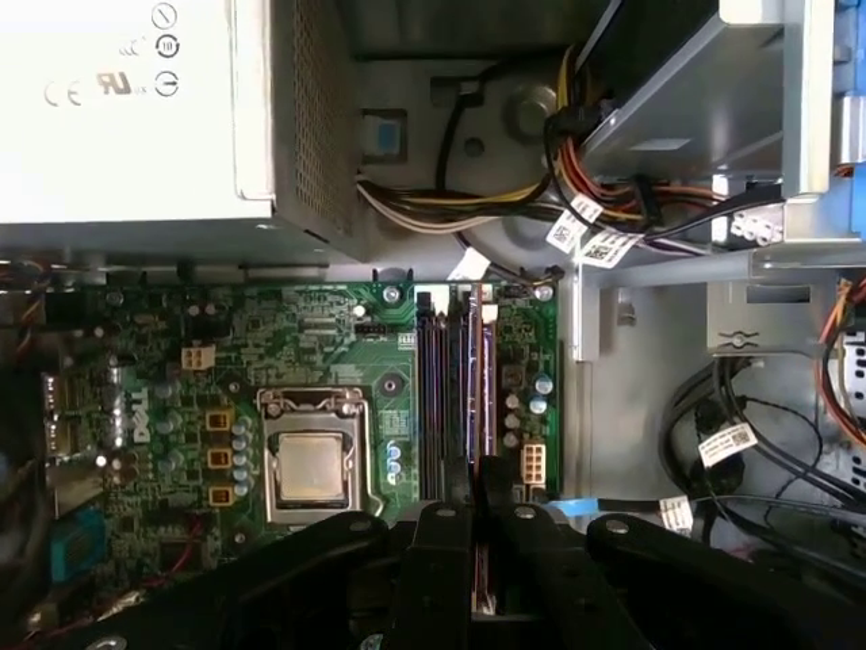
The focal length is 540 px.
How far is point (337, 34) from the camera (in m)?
0.198
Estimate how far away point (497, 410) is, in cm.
24.9
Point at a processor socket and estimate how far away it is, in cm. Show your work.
Location: (317, 427)
Endpoints: (264, 458), (371, 449)
Span in the image = sqrt((371 - 264)**2 + (458 - 449)**2) = 107 px
Actual span ~ 5.1 cm
Depth = focal length * actual span / span in the image = 540 * 5.1 / 107 = 25.7 cm
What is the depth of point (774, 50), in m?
0.118
